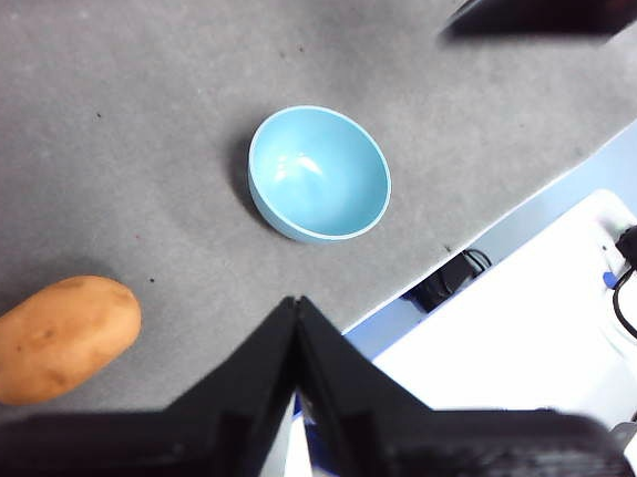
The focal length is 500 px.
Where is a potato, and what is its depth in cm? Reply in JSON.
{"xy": [60, 338], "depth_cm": 29.4}
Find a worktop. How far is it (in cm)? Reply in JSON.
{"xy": [100, 145], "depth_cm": 40.3}
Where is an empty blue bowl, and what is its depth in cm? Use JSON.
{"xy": [319, 173], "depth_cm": 45.8}
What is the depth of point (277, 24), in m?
0.518
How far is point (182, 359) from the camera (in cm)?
36.3
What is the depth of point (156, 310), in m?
0.369
